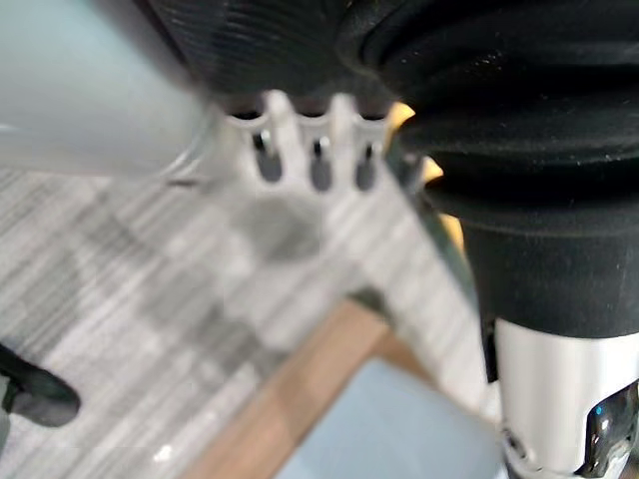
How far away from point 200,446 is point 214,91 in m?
0.698

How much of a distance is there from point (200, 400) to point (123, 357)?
6.25 inches

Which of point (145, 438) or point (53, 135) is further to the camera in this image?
point (145, 438)

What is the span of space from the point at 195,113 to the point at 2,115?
51mm

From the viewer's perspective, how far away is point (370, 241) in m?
0.704

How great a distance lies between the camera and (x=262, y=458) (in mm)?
508

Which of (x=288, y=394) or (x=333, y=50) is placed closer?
(x=333, y=50)

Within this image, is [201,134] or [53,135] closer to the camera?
[53,135]

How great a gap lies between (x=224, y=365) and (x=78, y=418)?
9.39 inches

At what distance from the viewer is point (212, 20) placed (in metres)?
0.059

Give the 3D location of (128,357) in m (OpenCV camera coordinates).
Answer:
(-0.343, 0.188, 0.522)

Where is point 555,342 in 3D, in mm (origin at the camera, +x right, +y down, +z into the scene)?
(47, 19, 63)

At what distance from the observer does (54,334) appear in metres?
0.481

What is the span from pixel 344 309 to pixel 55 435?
0.538 meters

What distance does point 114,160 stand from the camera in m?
0.099

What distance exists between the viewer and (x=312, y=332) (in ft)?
2.136

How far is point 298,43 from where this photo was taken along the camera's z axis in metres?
0.064

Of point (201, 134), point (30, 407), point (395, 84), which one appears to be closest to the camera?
point (395, 84)

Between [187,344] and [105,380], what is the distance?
5.31 inches

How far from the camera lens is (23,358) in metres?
0.466

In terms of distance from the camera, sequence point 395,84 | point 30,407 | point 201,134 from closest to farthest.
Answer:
point 395,84
point 201,134
point 30,407

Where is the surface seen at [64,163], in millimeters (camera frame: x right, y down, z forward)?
(-82, -26, 94)

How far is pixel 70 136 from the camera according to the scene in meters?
0.083
